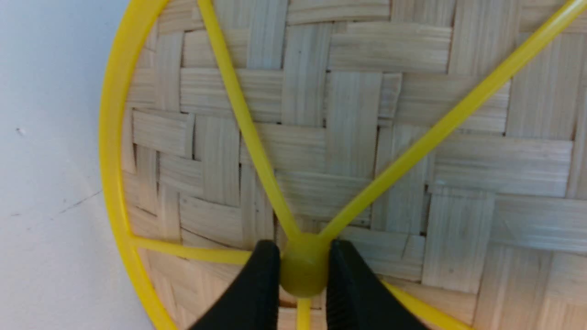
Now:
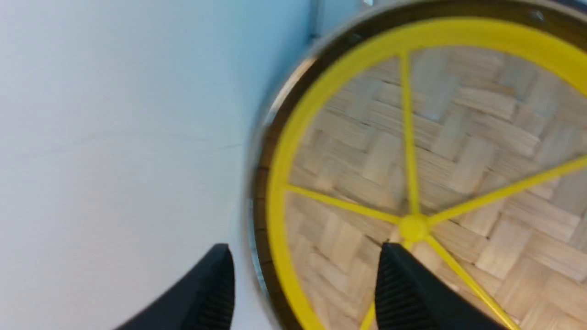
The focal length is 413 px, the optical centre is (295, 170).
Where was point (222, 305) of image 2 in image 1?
on the gripper
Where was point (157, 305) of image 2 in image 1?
on the gripper
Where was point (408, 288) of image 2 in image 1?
on the gripper
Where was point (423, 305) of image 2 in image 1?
on the gripper
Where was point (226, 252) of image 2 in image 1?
on the gripper
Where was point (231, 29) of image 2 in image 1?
out of view
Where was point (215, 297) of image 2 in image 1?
on the gripper
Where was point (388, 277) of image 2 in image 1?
on the gripper
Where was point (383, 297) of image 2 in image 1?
on the gripper
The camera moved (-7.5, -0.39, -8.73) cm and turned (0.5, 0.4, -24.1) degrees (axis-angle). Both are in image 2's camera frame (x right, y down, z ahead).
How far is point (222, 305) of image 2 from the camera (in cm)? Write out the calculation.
Same point in image 1: it moves with the camera, so can't triangulate
Depth ≈ 10.2 cm
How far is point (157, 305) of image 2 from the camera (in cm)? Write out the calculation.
Same point in image 1: it moves with the camera, so can't triangulate
Depth ≈ 8.3 cm
